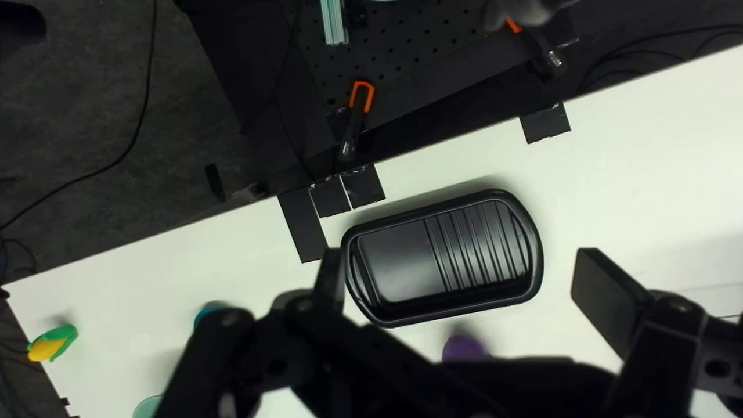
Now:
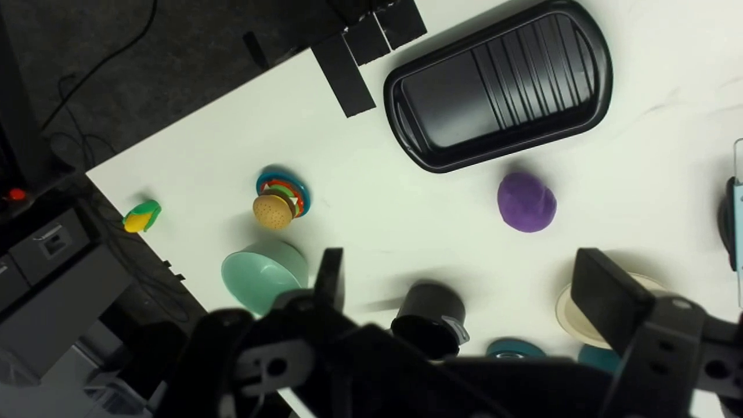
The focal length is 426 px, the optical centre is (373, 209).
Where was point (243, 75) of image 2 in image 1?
[197, 201]
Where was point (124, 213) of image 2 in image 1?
[32, 338]
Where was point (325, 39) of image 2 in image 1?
[292, 190]
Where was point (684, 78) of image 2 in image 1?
hidden
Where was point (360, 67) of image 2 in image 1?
[321, 219]
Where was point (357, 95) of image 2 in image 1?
[315, 244]
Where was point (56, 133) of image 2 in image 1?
out of view
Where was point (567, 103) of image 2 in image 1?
[506, 275]
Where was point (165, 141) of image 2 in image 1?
[104, 264]
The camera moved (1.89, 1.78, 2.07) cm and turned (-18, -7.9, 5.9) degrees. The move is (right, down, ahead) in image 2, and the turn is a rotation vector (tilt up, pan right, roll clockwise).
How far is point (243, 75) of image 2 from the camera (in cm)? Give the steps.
In image 1: (197, 201)
Lens distortion: small
Corrected for the turn = (197, 201) rotated by (18, 7.9, -5.9) degrees = (249, 81)
Parallax in x = 249 - 243 = 6 px, too small to triangulate
Depth by eye ~ 160.9 cm
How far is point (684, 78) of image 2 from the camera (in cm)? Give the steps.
In image 1: hidden, so can't triangulate
Depth by eye ~ 45.6 cm
